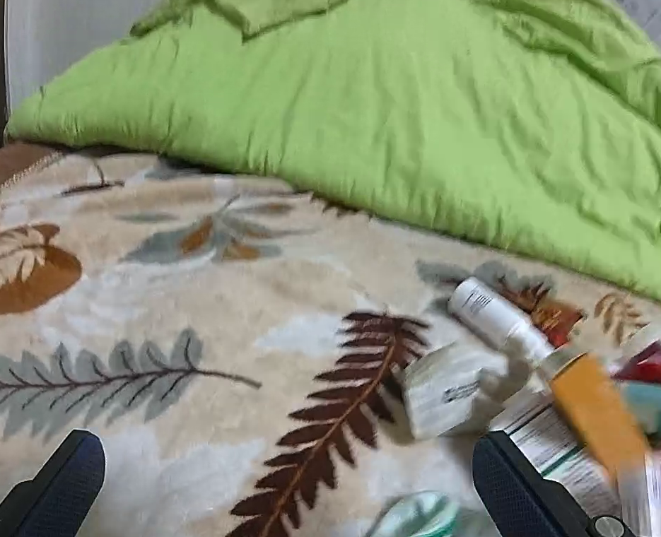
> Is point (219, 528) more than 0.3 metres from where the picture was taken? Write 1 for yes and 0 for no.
0
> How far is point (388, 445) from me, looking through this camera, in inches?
8.2 inches
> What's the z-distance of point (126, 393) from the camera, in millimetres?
196 millimetres
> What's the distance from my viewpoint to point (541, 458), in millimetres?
174 millimetres
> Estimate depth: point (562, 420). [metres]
0.179 metres
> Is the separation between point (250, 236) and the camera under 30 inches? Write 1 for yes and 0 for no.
1
